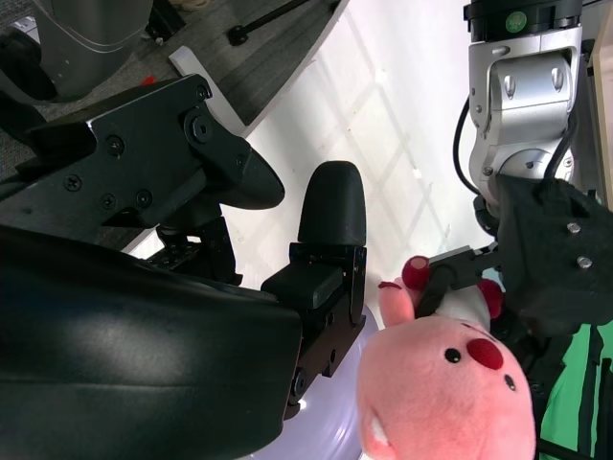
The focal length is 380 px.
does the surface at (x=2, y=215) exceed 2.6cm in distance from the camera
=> yes
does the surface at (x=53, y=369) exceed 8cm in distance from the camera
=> no
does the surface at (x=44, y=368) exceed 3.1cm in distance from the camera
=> yes
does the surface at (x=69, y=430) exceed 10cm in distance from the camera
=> no
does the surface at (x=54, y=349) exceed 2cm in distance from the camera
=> yes
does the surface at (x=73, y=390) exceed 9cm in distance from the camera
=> no
